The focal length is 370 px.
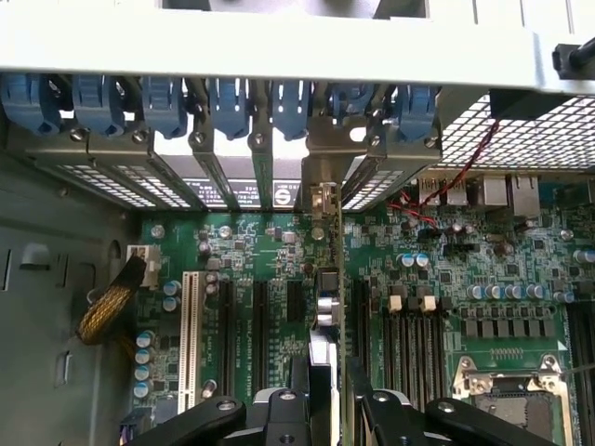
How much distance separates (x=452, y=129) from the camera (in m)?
0.156

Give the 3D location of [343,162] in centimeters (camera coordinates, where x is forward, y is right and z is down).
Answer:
(13.7, 1.7, -2.4)

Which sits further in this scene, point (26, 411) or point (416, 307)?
point (416, 307)

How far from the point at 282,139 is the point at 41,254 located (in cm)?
10.5

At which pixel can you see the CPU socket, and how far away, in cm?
[507, 390], 22.6 cm

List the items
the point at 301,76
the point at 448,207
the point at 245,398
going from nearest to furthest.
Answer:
the point at 301,76
the point at 245,398
the point at 448,207

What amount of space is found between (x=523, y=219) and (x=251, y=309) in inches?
7.11

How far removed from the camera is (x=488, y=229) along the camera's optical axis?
0.795 feet

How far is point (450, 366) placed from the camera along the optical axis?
0.227m

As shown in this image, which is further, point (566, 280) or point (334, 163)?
point (566, 280)

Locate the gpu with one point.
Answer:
(323, 307)

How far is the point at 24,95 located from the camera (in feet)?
0.348

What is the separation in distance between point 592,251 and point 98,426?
0.317m

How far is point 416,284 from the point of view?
0.234 m

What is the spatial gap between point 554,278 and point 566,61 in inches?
7.68

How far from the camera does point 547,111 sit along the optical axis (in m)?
0.108

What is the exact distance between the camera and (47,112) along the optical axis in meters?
0.112

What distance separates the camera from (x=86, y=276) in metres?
0.178

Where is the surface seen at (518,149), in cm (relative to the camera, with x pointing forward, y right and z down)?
(17.8, 10.9, -3.8)
